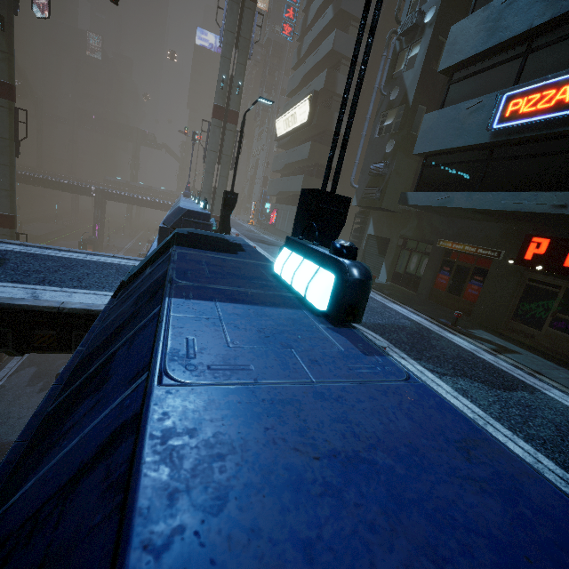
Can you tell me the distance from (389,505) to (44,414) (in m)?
1.85

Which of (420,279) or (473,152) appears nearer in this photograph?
(473,152)

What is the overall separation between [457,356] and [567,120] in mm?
6420

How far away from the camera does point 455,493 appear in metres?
0.77

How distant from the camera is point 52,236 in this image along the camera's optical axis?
62375 millimetres

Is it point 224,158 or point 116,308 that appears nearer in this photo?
point 116,308

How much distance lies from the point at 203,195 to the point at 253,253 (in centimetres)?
2398

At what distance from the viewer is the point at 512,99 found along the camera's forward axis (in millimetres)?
8156

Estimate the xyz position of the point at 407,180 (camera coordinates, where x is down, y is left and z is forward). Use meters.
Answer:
(-5.61, -6.67, 15.42)

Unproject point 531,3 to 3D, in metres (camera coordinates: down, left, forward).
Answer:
(-8.01, -7.02, 8.09)

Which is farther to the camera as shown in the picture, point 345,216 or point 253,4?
point 253,4

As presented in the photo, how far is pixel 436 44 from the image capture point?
13.7 meters

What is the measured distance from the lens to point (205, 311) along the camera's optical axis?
1609 mm

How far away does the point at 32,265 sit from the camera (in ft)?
23.9

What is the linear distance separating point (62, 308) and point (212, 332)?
18.6 feet

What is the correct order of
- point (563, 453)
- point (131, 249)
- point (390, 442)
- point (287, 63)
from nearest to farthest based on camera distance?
point (390, 442) < point (563, 453) < point (287, 63) < point (131, 249)

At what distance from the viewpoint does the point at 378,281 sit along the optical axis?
54.3ft

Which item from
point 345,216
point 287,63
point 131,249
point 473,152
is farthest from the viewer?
point 131,249

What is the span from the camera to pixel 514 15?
8492 mm

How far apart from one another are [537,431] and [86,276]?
1011 cm

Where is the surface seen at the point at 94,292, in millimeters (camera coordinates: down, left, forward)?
(192, 4313, 6465)

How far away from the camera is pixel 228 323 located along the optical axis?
153 centimetres

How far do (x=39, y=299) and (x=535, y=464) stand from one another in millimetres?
8908
